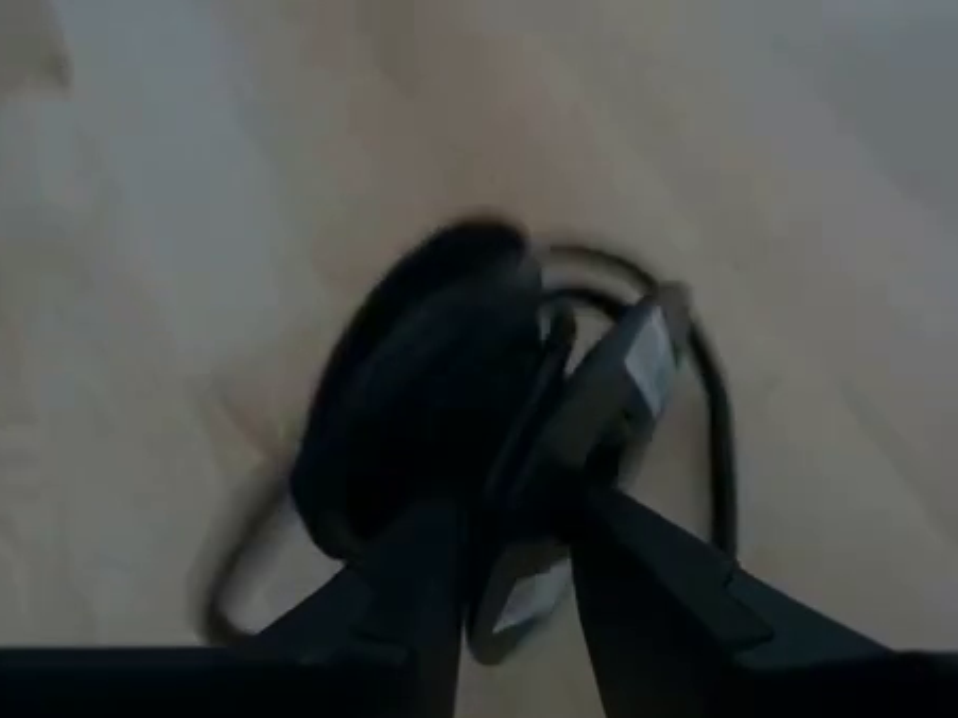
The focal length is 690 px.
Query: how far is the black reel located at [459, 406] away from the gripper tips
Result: 1.9 cm
